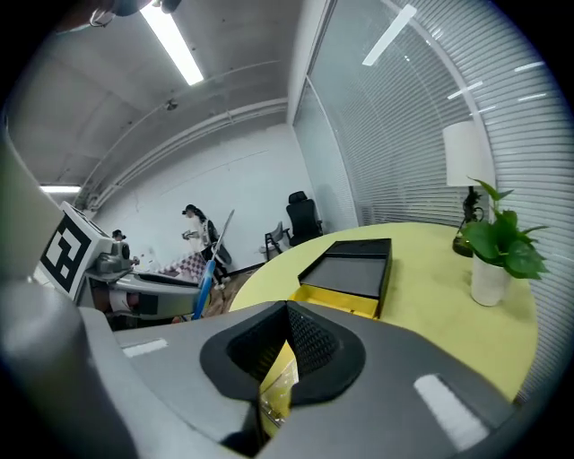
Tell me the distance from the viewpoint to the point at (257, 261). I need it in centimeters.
266.5 centimeters.
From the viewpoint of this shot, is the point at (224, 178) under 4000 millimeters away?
Yes.
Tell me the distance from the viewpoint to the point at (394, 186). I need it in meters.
0.742 meters.
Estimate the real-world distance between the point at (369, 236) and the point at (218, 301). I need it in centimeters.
212.7 centimeters.
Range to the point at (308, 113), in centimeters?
141.5 centimeters.
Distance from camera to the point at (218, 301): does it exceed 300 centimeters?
No.
